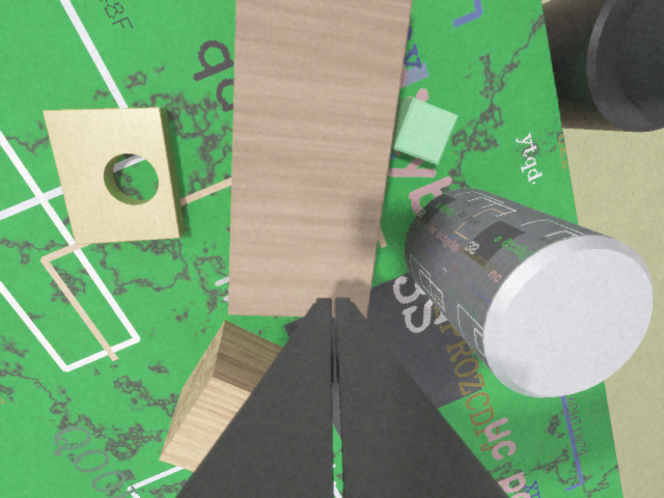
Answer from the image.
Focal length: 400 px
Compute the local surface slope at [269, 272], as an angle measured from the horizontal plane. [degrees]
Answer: 0
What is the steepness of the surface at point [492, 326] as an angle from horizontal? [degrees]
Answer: 45
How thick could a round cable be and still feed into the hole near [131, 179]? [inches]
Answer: 1
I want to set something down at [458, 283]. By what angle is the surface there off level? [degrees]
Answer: 90
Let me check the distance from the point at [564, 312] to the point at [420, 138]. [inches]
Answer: 4
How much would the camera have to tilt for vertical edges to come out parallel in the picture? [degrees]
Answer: 70
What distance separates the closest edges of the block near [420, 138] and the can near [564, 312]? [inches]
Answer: 1
